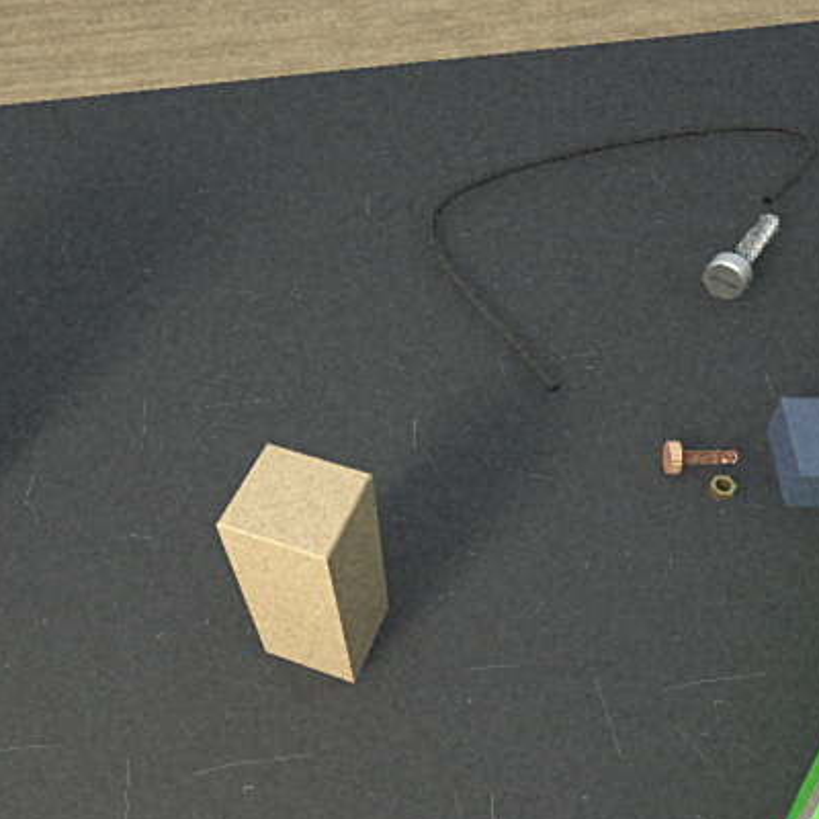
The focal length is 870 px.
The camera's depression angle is 49 degrees.
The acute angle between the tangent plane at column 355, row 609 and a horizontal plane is 90 degrees.
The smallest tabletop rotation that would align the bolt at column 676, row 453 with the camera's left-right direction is 1 degree.
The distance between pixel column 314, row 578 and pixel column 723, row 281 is 11.2 in.
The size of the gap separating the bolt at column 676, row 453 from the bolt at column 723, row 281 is 4.0 in.
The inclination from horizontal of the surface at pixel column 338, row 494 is 0 degrees.
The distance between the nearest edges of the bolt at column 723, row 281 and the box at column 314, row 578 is 9.4 in.
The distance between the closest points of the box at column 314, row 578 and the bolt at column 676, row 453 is 5.3 in.
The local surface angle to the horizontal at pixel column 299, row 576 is 90 degrees.
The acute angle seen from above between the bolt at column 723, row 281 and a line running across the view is 52 degrees.
